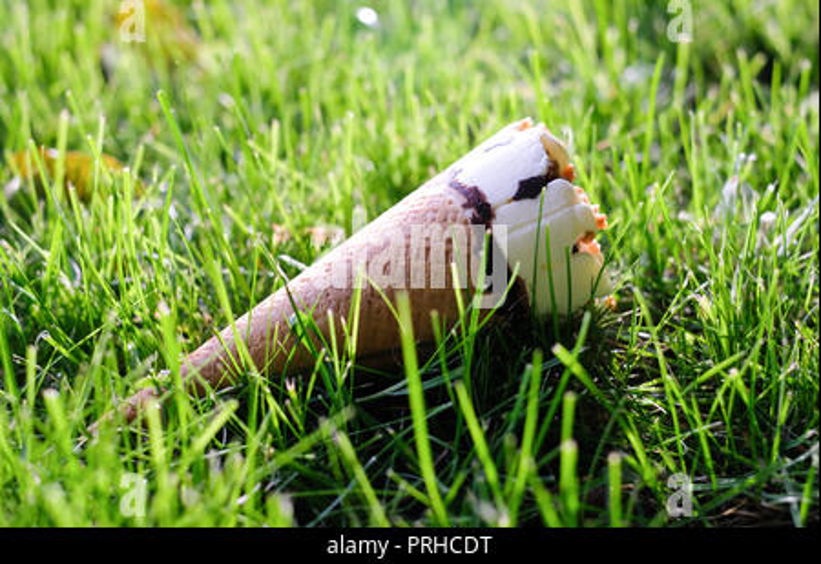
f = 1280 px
- For this image, is the ice cream cone at <426, 258> less than 810 millimeters away from the camera? (yes/no)
= yes
- camera to the surface at <519, 183> distance pls
(in mm)
= 367
- depth from camera for the fallen leaf at <72, 168>
(in mm)
= 490
- I'd like the distance from the camera to the white ice cream at <539, 218>. (in mm)
= 359
- Give me the depth of the waffle cone at <340, 291>. (in mm)
= 370
